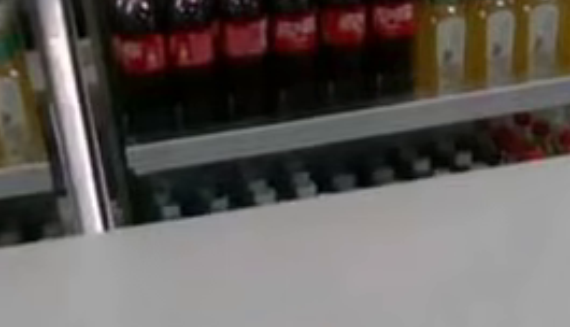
The depth of the point at 500,160 is 123.8 centimeters.
The camera sees the point at 553,276 at a depth of 40.3 centimeters.
The camera sees the point at 424,115 at a depth of 104.2 centimeters.
From where the picture was taken, the point at 16,278 is about 45.7 centimeters away.
The point at 304,87 lies at a distance from the point at 500,160 of about 41.1 centimeters.
The camera sees the point at 304,87 at a depth of 103.0 centimeters.
